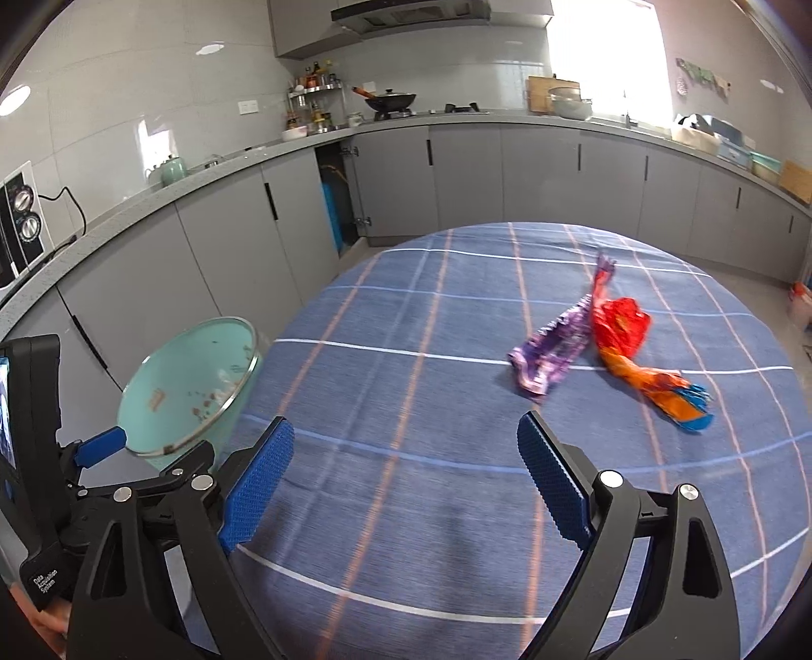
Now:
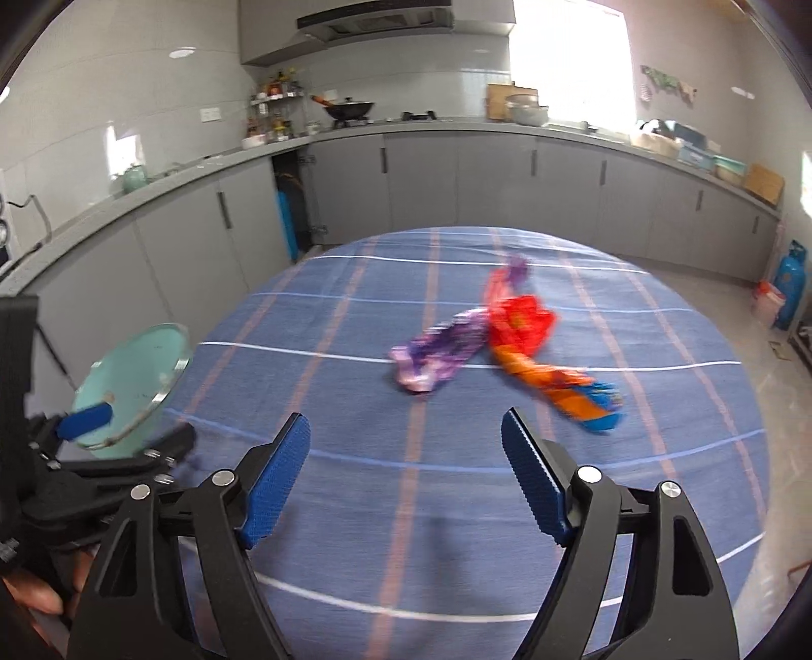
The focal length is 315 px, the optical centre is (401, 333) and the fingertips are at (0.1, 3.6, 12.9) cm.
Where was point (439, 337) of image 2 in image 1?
[547, 338]
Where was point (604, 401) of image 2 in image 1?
[698, 403]
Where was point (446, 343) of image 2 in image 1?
[554, 345]
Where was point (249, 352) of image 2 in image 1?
[338, 350]
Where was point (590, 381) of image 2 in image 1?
[688, 384]
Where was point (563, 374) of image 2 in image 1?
[667, 377]
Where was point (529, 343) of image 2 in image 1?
[629, 346]
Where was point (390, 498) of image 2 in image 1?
[520, 507]
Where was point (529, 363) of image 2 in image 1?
[633, 365]
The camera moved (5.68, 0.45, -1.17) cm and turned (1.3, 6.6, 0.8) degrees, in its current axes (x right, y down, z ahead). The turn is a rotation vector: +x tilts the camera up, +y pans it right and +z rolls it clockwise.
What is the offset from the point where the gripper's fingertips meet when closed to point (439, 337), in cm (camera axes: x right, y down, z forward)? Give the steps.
Same point in image 1: (547, 338)
Lens distortion: too large to triangulate
Depth by eye ≈ 25.2 cm
Right of the camera = (x − centre x) × depth / focal length = (439 − 401) × 25.2 / 315 = 3.0 cm
Down from the camera = (y − centre y) × depth / focal length = (337 − 333) × 25.2 / 315 = 0.3 cm
From the fingertips = (right, down, depth) − fingertips = (3.0, 0.3, 25.2) − (0.1, 3.6, 12.9) = (2.9, -3.3, 12.3) cm
Between the fingers? no
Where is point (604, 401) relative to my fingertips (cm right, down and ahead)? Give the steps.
Same point in image 1: (698, 403)
Lens distortion: too large to triangulate
Depth by eye ≈ 17.3 cm
Right of the camera ≈ 13.4 cm
Down from the camera ≈ 4.5 cm
From the fingertips = (right, down, depth) − fingertips = (13.4, 4.5, 17.3) − (0.1, 3.6, 12.9) = (13.3, 0.9, 4.4) cm
Between the fingers? no
